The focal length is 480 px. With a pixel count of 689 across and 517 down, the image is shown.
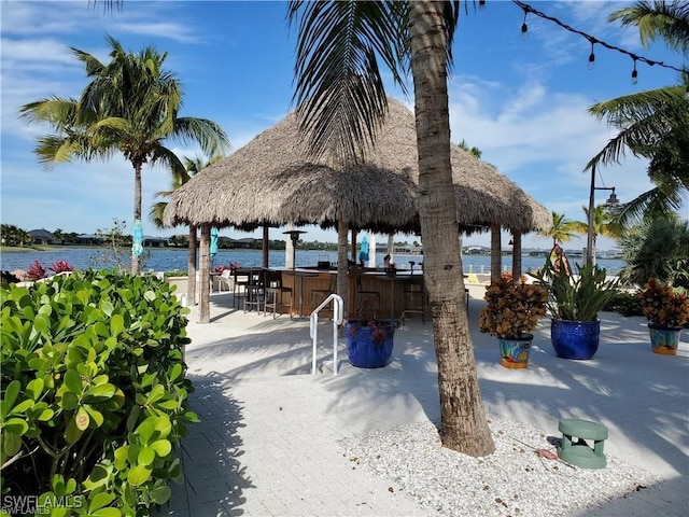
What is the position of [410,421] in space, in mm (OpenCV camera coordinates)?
(572, 1410, 4137)

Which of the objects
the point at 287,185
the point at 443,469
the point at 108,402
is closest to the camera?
the point at 108,402

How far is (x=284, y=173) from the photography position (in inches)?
373

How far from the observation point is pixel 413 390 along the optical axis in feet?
16.8

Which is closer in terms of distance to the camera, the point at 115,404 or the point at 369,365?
the point at 115,404

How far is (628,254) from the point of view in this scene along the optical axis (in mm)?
13945

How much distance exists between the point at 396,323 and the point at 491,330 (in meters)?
4.08

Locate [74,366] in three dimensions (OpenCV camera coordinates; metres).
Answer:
(-0.82, 0.33, 1.45)

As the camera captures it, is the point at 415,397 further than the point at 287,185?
No

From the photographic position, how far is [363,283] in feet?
36.4

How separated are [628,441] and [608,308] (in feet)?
35.8

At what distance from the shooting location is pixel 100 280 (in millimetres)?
3350

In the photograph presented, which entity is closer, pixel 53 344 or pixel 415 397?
pixel 53 344

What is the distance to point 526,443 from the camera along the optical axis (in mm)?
3711

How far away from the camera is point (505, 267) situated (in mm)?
24953

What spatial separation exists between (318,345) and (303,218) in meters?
2.32

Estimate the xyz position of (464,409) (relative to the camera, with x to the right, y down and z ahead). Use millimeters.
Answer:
(842, 1061, 3357)

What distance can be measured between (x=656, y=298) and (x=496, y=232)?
4.07m

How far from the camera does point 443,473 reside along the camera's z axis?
10.3ft

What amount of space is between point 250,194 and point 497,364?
5555mm

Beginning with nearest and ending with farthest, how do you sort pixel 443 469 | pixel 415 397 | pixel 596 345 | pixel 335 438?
pixel 443 469, pixel 335 438, pixel 415 397, pixel 596 345

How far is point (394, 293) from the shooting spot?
10852mm

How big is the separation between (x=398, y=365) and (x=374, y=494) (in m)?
3.43
